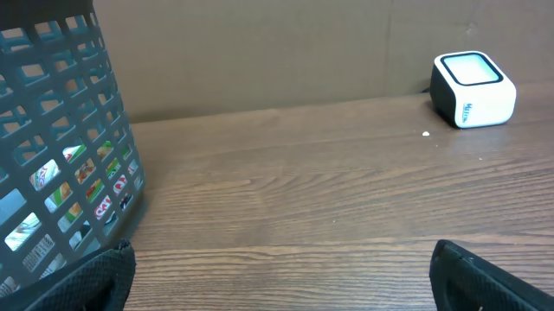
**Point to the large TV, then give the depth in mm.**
I can't find the large TV in this picture.

